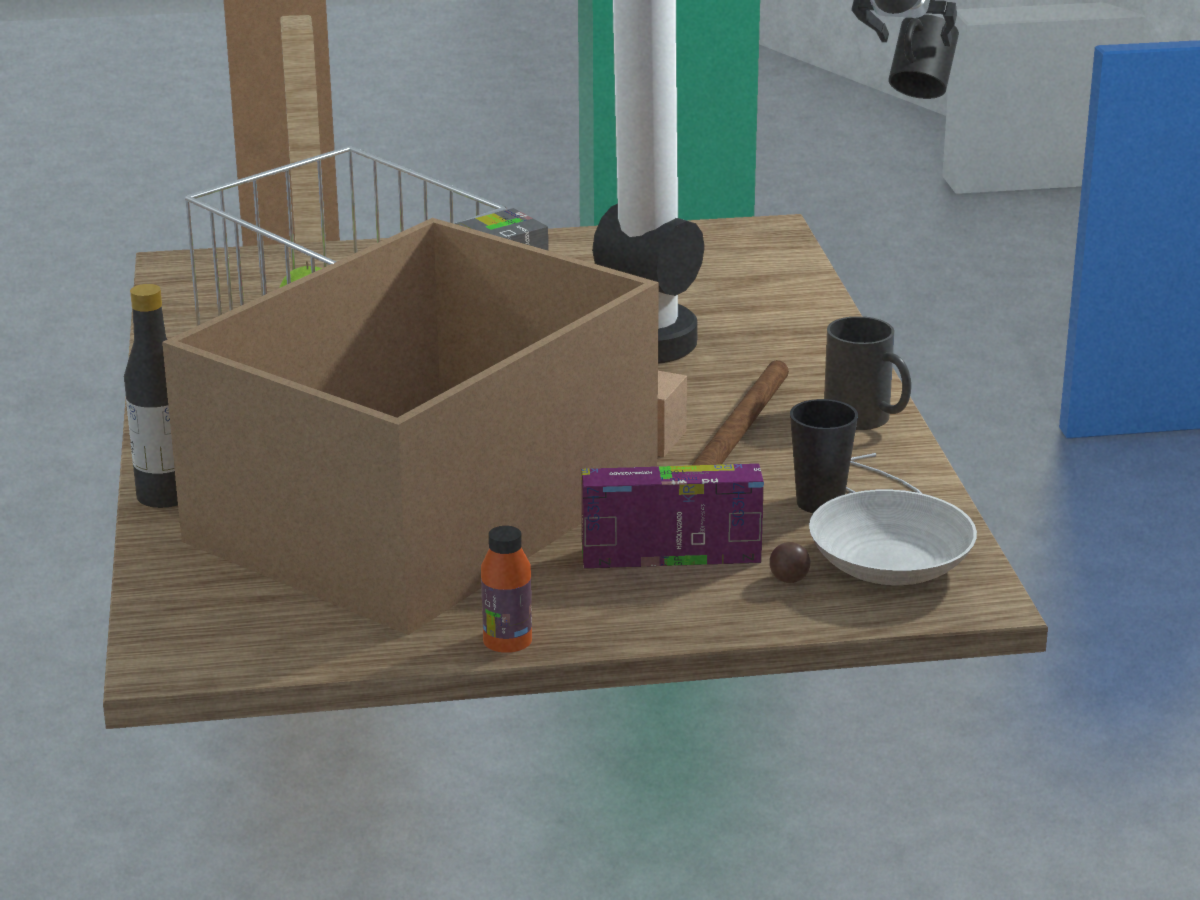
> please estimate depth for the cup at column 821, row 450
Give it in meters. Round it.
That's 2.4 meters.
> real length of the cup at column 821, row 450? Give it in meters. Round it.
My estimate is 0.1 meters.
